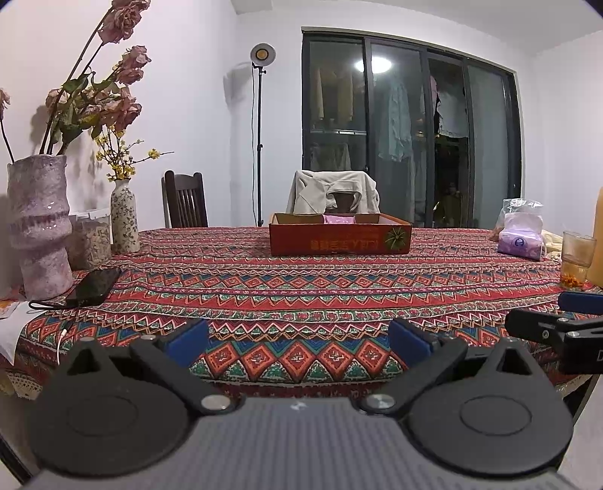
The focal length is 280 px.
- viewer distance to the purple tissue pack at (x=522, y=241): 0.6 m
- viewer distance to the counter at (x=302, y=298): 0.4 m
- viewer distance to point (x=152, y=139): 0.9 m
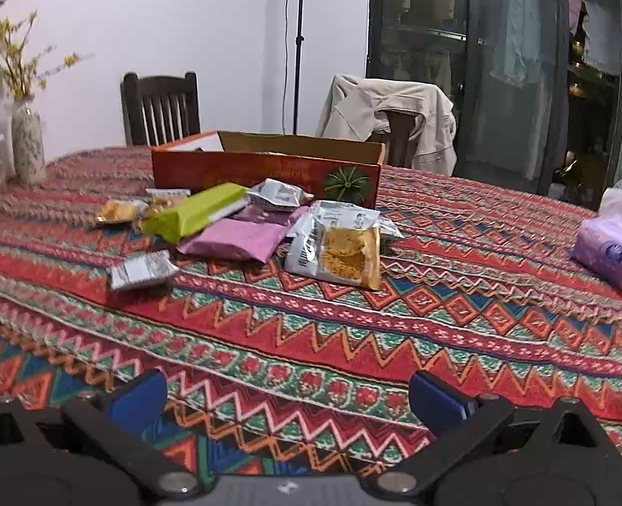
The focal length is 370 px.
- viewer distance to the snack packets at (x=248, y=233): 0.3 m
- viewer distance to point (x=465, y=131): 1.9 m
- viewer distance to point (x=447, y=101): 1.2 m
